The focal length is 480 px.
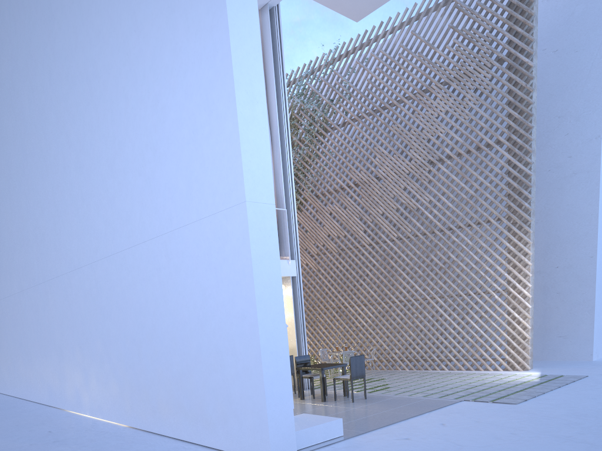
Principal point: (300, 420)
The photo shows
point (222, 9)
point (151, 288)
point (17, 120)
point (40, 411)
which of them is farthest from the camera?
point (40, 411)

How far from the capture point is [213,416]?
3.09m

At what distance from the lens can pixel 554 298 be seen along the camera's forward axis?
6021mm

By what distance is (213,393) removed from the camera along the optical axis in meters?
3.03

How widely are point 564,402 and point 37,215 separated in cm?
513

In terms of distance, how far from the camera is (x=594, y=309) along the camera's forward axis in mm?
5719

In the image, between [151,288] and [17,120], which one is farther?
[17,120]

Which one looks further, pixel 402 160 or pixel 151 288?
pixel 402 160

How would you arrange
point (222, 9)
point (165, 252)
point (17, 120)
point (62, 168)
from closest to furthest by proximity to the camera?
1. point (222, 9)
2. point (165, 252)
3. point (62, 168)
4. point (17, 120)

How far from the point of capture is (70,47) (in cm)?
355

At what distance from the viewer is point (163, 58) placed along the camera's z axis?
2711 mm

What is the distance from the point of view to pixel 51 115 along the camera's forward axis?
13.3 ft

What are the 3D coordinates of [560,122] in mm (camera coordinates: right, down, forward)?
(3004, -3445, 5598)

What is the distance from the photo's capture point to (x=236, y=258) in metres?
2.59

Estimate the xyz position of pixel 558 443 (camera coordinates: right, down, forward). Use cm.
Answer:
(142, 13, 267)

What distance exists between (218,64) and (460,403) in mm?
2840

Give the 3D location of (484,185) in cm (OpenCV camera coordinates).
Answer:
(241, -309, 638)

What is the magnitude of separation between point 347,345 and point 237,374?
6136 millimetres

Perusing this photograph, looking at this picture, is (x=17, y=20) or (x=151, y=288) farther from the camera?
(x=17, y=20)

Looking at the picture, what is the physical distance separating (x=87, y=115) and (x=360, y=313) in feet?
13.5

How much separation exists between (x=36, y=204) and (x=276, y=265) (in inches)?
140

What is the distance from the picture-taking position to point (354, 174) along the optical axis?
6.34 metres

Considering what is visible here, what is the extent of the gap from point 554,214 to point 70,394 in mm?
5979
